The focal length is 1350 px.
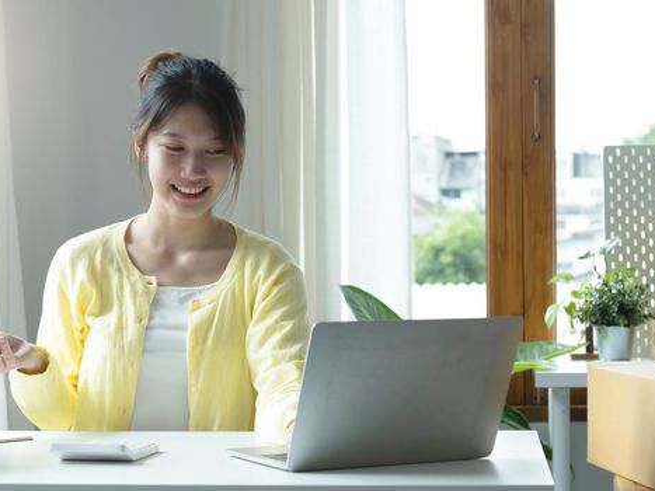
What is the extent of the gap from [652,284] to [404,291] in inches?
23.7

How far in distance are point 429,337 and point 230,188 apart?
1813 millimetres

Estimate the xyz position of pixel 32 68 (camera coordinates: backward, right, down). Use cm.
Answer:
(-353, -77, -46)

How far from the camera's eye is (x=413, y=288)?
3.42 meters

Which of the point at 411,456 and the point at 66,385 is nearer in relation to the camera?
the point at 411,456

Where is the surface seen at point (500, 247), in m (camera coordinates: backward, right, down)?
(-3.46, 0.44, 0.01)

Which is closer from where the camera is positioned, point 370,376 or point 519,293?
point 370,376

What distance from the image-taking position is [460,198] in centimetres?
350

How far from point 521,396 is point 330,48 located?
1024 mm

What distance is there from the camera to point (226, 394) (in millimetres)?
2324

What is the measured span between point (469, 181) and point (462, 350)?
1877mm

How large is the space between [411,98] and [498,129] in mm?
245

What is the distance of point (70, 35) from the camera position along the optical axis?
354cm

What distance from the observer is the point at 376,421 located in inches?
64.9

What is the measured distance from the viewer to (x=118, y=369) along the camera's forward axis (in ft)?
7.54

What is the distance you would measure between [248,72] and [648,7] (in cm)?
104

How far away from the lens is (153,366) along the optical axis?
2.33 meters

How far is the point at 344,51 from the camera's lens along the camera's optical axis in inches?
133

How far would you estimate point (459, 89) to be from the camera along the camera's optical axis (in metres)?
3.49

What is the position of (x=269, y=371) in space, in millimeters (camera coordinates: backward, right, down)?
(-2249, -96, 209)

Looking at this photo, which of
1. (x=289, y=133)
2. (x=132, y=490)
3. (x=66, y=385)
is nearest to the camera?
(x=132, y=490)

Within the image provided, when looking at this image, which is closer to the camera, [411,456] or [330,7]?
[411,456]

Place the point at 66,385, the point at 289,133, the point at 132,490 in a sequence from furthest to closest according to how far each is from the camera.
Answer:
the point at 289,133 > the point at 66,385 > the point at 132,490
